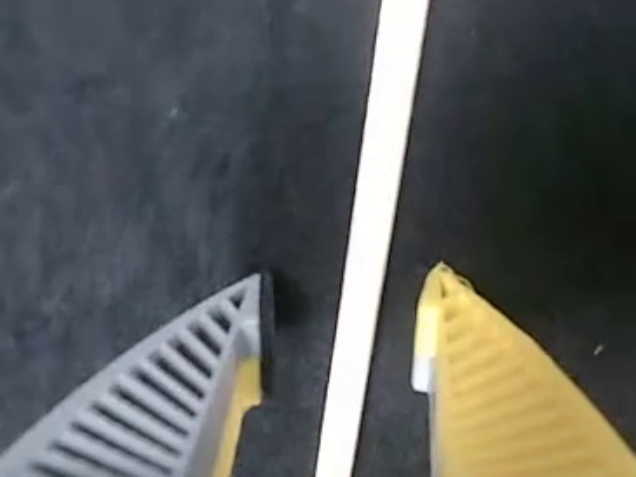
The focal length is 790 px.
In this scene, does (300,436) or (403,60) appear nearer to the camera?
(403,60)

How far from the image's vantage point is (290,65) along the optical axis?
104 mm

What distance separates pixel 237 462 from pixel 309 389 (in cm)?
2.0

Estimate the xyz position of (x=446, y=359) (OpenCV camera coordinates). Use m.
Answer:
(0.017, 0.016, 0.109)

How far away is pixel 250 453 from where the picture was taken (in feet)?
0.448

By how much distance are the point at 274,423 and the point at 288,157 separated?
0.048 meters

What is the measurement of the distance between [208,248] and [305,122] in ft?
0.081

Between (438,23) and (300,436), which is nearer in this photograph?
(438,23)

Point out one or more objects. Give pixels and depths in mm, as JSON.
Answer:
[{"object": "loose wooden chopstick", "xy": [372, 169], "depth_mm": 111}]

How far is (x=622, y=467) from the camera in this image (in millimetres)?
91

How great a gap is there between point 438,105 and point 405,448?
6.0cm

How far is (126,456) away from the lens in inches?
3.62

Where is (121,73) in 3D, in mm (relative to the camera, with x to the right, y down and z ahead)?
(-26, -22, 105)

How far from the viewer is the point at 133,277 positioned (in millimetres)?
120

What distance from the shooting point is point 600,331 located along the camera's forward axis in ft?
0.406

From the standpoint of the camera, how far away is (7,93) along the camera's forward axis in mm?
106

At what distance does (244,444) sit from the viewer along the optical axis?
13.6 cm
